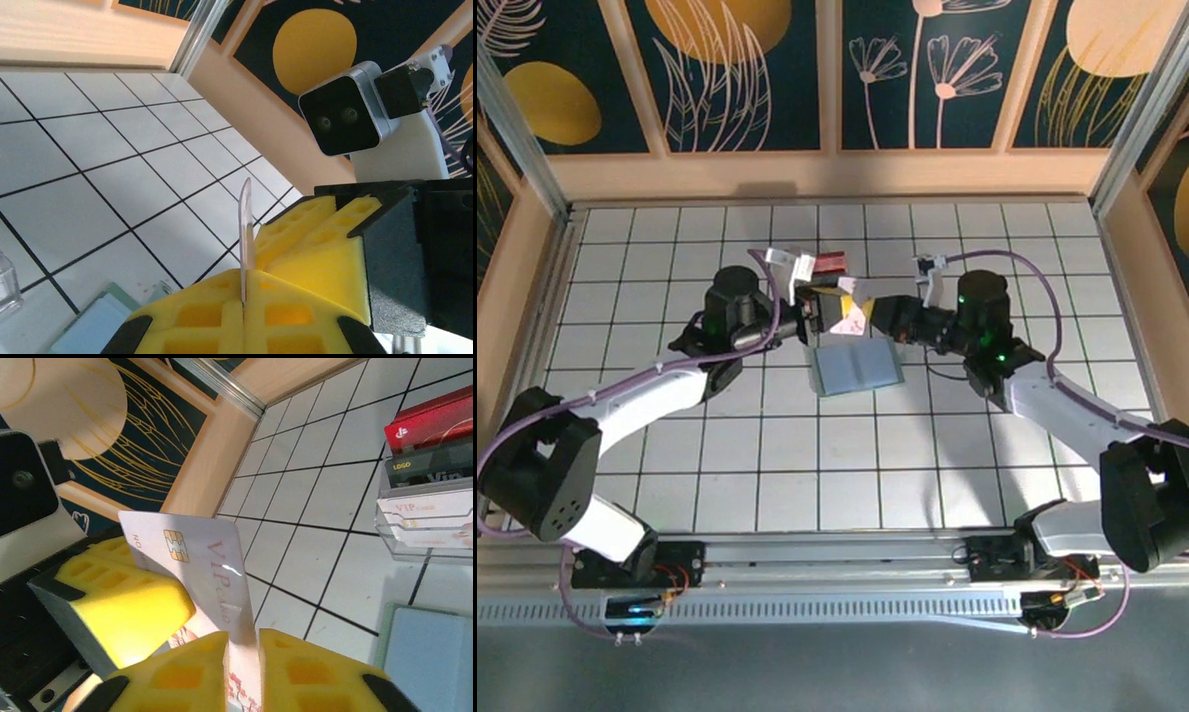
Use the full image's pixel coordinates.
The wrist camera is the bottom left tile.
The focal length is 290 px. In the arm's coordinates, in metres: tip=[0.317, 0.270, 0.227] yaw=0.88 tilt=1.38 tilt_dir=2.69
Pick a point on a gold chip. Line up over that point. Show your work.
Gold chip: pixel (177, 546)
Spot straight below the gripper: (243, 645)
Gap right in the picture ≈ 0.003 m
Gap up in the picture ≈ 0.023 m
Picture right, in the arm's axes = (cos(yaw), sin(yaw)) = (cos(0.88), sin(0.88)) = (0.637, 0.771)
Picture up, in the arm's axes = (-sin(yaw), cos(yaw)) = (-0.771, 0.637)
Move = gap right × picture right + gap up × picture up = 0.003 × (0.637, 0.771) + 0.023 × (-0.771, 0.637) = (-0.016, 0.017) m
Target = tip + move = (0.317, 0.270) + (-0.016, 0.017) = (0.301, 0.287) m
Length of the move = √((-0.016)² + 0.017²) = 0.023 m
Lined up to begin with (within 0.02 m)? 0.023 ≥ 0.02, so no
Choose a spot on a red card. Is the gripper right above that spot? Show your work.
Red card: pixel (432, 420)
Spot straight below the gripper: (243, 645)
Gap right in the picture ≈ 0.095 m
Gap up in the picture ≈ 0.198 m
Picture right, in the arm's axes = (cos(yaw), sin(yaw)) = (cos(0.88), sin(0.88)) = (0.637, 0.771)
Picture up, in the arm's axes = (-sin(yaw), cos(yaw)) = (-0.771, 0.637)
Move = gap right × picture right + gap up × picture up = 0.095 × (0.637, 0.771) + 0.198 × (-0.771, 0.637) = (-0.092, 0.199) m
Target = tip + move = (0.317, 0.270) + (-0.092, 0.199) = (0.225, 0.469) m
Length of the move = √((-0.092)² + 0.199²) = 0.219 m
Lined up (within 0.02 m)? 0.219 ≥ 0.02, so no
